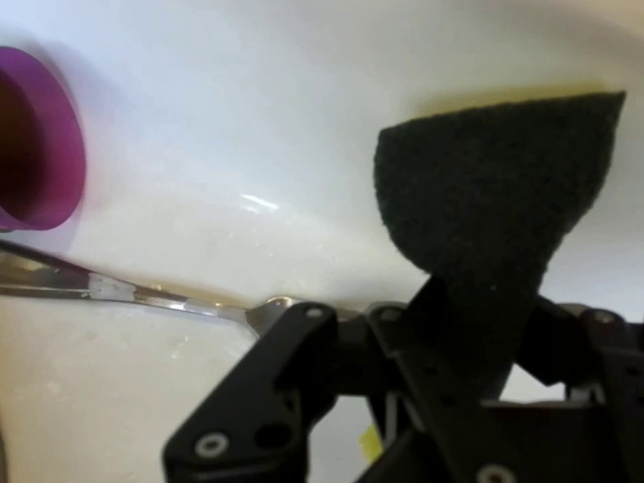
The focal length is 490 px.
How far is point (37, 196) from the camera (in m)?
0.230
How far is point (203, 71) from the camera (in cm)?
24.9
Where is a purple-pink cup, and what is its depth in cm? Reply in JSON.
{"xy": [66, 162], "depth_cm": 24.0}
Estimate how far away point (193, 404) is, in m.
0.233
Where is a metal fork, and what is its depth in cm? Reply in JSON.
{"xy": [159, 298], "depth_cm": 23.9}
